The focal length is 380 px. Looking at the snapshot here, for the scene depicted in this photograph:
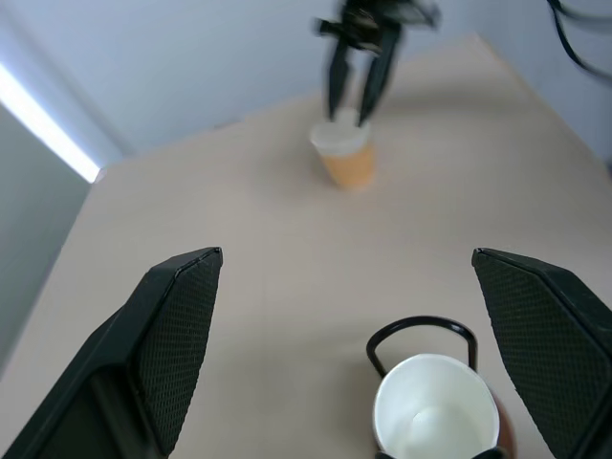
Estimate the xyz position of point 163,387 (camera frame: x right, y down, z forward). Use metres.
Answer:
(-0.025, 0.028, 0.067)

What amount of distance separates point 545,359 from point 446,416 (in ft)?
0.699

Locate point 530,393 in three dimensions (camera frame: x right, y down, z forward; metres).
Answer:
(0.047, 0.034, 0.078)

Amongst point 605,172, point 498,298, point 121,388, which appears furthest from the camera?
point 605,172

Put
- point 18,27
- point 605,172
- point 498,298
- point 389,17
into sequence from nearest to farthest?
1. point 498,298
2. point 389,17
3. point 605,172
4. point 18,27

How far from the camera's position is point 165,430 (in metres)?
0.068

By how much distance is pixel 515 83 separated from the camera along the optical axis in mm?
512

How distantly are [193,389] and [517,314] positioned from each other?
0.073 meters

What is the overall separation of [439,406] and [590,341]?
0.745 ft

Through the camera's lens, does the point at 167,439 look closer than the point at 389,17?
Yes

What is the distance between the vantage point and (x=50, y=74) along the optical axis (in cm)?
81.1

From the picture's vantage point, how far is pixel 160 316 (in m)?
0.065

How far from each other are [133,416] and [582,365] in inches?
2.95

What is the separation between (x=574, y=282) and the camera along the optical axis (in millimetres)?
73

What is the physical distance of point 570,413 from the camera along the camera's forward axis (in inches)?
2.59

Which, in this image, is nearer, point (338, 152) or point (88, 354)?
point (88, 354)

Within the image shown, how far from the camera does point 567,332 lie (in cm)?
6.6

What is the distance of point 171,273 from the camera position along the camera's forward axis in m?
0.075

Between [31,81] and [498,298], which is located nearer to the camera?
[498,298]

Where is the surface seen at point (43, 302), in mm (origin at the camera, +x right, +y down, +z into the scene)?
(-418, 114, 593)

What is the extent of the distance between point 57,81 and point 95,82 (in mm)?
84

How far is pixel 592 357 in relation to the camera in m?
0.060

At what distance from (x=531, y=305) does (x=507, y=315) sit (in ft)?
0.037
